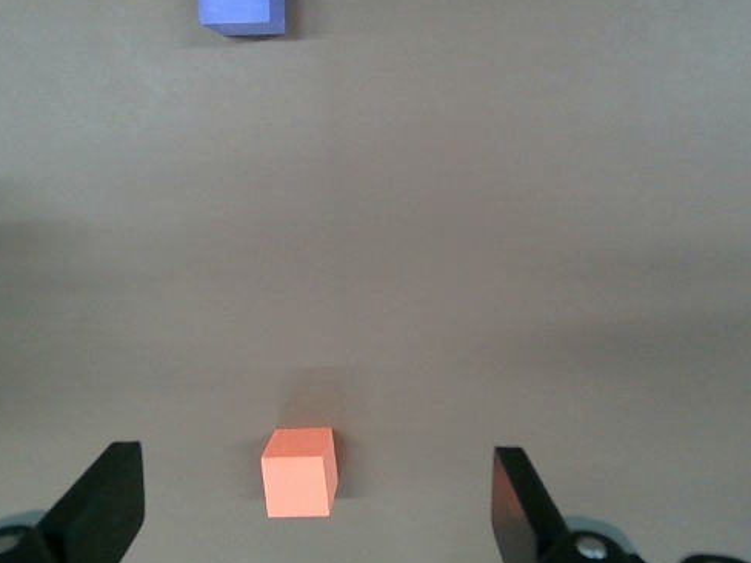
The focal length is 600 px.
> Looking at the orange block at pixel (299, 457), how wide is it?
7.0 centimetres
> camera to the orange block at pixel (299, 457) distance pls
56.1 centimetres
